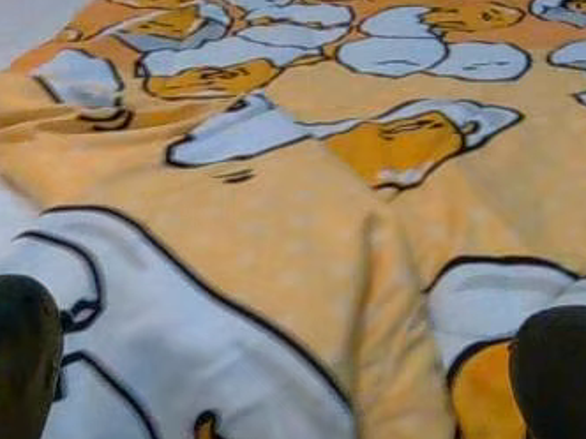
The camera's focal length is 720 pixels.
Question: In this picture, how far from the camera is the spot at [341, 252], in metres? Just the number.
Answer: 0.39

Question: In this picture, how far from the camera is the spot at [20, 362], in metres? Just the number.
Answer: 0.09

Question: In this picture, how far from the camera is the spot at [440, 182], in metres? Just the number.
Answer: 0.49

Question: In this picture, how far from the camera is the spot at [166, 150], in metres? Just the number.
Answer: 0.50

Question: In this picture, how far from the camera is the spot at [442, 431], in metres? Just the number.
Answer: 0.34

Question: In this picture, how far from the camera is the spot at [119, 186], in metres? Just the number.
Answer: 0.46

